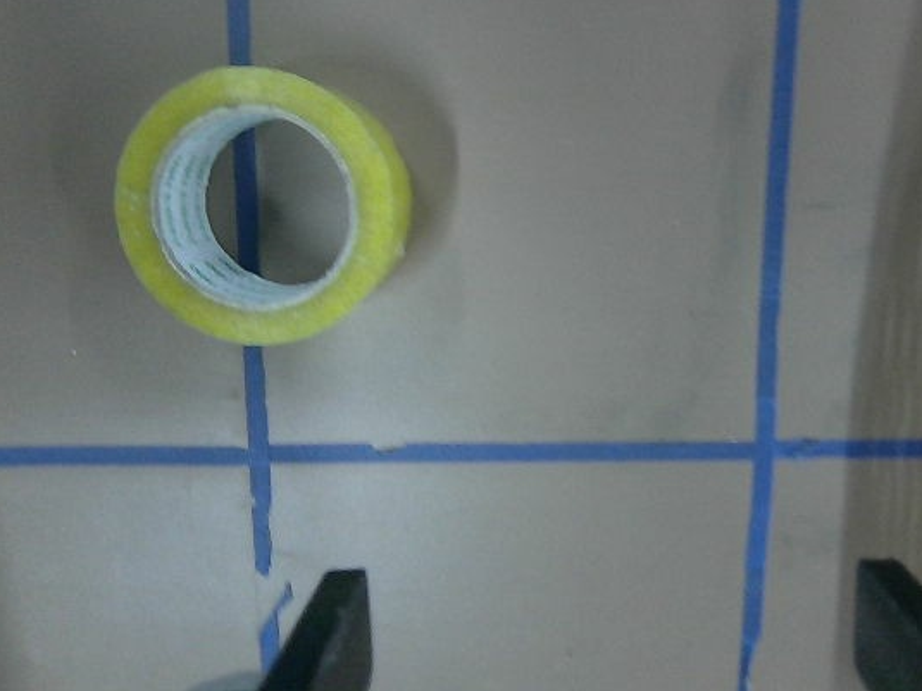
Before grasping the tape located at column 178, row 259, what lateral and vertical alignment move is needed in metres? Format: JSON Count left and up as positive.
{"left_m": 0.164, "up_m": 0.055}
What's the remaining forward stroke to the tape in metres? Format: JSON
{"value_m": 0.170}
